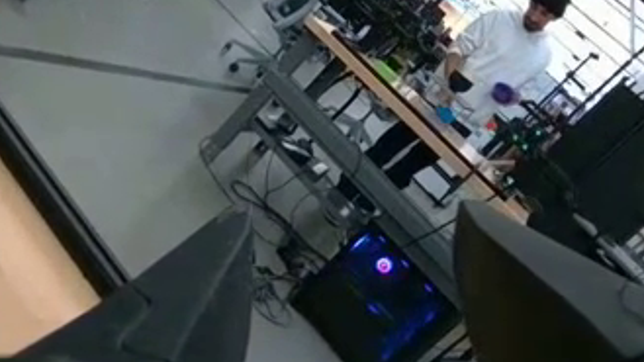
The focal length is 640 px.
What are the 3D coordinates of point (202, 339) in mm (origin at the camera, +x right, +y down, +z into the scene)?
(-13, 17, 70)

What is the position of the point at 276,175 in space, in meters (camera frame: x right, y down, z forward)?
(-0.227, -0.034, 3.109)

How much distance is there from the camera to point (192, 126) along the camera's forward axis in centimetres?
302.3

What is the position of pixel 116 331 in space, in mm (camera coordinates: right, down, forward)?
(-20, 15, 63)

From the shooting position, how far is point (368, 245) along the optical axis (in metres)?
2.360

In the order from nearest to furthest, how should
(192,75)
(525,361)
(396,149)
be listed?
(525,361), (396,149), (192,75)

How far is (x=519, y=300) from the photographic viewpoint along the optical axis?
0.273 ft

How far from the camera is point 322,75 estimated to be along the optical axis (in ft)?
9.794

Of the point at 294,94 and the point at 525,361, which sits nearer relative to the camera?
the point at 525,361

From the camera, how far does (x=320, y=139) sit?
2.686 meters

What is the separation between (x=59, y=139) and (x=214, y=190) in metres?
0.741

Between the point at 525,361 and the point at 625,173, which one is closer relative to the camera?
the point at 525,361

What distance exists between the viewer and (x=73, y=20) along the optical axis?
288.1 centimetres

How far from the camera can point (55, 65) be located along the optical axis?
97.07 inches

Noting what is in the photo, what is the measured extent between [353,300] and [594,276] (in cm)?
234.7

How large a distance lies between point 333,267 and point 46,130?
115.5 cm

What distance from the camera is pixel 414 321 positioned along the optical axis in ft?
7.464

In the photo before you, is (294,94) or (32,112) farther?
(294,94)

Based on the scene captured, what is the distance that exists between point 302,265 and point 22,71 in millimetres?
1340

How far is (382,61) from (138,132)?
3.793 ft

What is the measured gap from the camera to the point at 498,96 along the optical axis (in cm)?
278.9

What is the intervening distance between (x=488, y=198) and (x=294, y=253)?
832 mm

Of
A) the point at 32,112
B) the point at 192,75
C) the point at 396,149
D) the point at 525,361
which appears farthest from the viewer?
the point at 192,75
